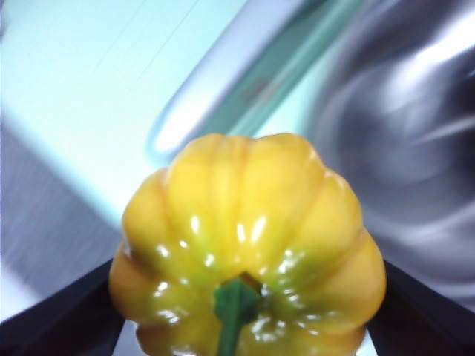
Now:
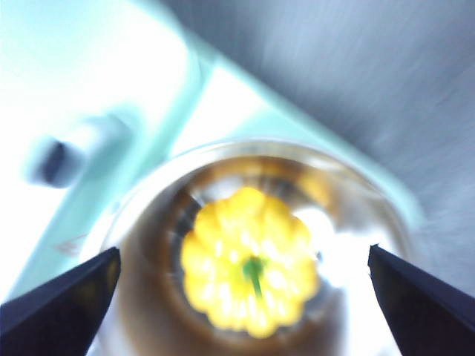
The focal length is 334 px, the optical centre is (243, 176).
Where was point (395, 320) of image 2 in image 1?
on the gripper
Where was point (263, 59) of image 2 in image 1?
out of view
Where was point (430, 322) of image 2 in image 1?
on the gripper
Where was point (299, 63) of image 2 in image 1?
out of view
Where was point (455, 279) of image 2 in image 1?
out of view
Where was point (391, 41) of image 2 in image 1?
out of view
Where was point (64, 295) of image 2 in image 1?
on the gripper
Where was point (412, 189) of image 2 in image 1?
out of view
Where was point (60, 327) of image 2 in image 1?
on the gripper
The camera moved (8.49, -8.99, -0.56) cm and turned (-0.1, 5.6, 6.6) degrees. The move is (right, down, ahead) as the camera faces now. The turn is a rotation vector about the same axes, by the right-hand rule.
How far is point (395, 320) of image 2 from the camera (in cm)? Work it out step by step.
In image 1: it moves with the camera, so can't triangulate
Estimated depth ≈ 10.4 cm
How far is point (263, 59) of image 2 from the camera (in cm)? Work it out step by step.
In image 1: out of view, so can't triangulate
Estimated depth ≈ 26.3 cm
